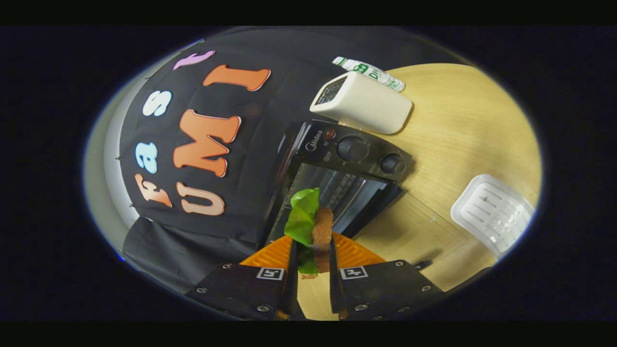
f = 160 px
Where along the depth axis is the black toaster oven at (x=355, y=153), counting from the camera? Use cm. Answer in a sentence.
The estimated depth of the black toaster oven at (x=355, y=153) from the camera is 18.7 centimeters.
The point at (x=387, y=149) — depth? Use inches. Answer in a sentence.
Measured from the camera, the point at (x=387, y=149) is 7.8 inches away.
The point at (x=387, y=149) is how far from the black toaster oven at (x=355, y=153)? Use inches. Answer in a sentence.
The direct distance between the black toaster oven at (x=355, y=153) and the point at (x=387, y=149) works out to 2.2 inches.
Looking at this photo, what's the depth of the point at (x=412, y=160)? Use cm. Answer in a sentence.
Measured from the camera, the point at (x=412, y=160) is 22.4 centimeters away.
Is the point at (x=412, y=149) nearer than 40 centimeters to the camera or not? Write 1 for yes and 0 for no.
1
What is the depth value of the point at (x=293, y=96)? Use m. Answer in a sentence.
Relative to the camera, the point at (x=293, y=96) sits at a depth of 0.572 meters.
